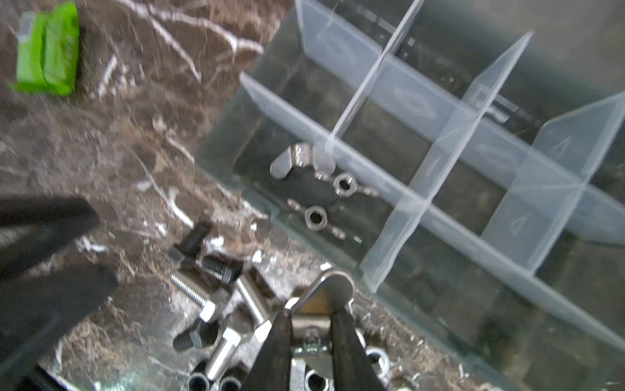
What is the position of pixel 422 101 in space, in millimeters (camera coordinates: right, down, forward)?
(79, -62, 159)

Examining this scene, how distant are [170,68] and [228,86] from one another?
61 millimetres

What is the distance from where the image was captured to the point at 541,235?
0.457 ft

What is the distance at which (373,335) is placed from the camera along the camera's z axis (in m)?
0.189

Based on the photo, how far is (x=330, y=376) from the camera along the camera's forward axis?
9.8cm

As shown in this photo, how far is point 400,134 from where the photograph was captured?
0.649 feet

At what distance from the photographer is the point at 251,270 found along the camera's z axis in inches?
7.78

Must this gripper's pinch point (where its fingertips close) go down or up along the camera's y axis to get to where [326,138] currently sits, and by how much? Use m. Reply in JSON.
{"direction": "up", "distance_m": 0.084}

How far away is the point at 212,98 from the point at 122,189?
0.384ft

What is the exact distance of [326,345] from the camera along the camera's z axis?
0.281 ft

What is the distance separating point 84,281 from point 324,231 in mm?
150

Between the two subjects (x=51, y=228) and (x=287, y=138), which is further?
(x=287, y=138)

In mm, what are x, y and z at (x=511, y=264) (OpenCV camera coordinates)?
(120, 41, 133)

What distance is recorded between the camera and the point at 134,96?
0.698 ft

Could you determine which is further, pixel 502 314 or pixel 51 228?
pixel 502 314

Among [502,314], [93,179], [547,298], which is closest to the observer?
[547,298]

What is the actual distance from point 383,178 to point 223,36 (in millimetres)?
201

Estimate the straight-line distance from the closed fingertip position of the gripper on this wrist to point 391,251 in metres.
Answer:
0.073

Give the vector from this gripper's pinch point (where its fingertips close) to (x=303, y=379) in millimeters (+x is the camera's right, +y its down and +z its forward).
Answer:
(-7, 100, 95)

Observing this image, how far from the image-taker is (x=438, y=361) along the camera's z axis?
0.610ft

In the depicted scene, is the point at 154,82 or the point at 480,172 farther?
the point at 154,82

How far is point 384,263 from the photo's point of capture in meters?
0.142

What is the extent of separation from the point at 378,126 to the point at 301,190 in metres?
0.088

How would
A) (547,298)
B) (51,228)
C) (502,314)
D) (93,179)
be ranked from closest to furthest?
(51,228) < (547,298) < (502,314) < (93,179)

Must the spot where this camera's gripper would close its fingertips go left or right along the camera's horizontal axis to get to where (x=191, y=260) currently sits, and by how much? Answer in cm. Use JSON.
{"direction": "left", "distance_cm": 10.1}

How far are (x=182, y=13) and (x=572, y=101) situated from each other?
34.0 centimetres

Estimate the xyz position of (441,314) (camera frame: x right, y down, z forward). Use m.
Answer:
(0.109, 0.097, 0.187)
